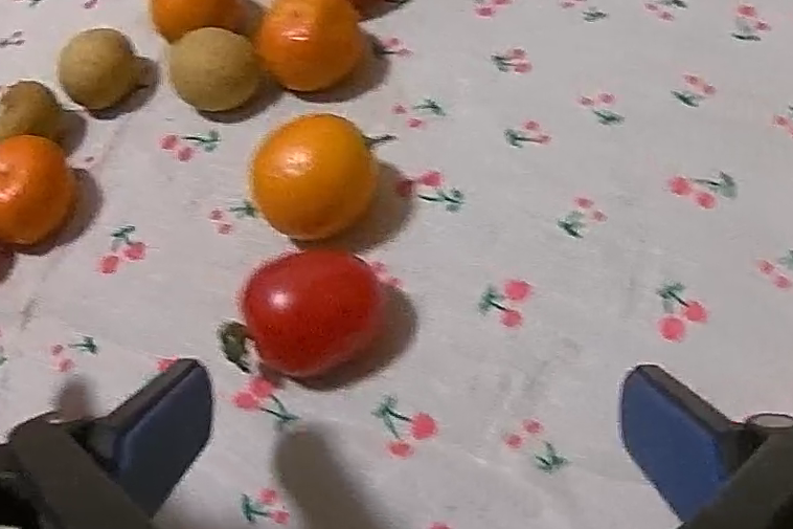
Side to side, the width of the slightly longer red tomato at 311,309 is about 0.034 meters.
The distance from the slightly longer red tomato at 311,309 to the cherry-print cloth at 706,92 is 0.147 meters.
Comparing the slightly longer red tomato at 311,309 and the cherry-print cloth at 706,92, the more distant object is the cherry-print cloth.
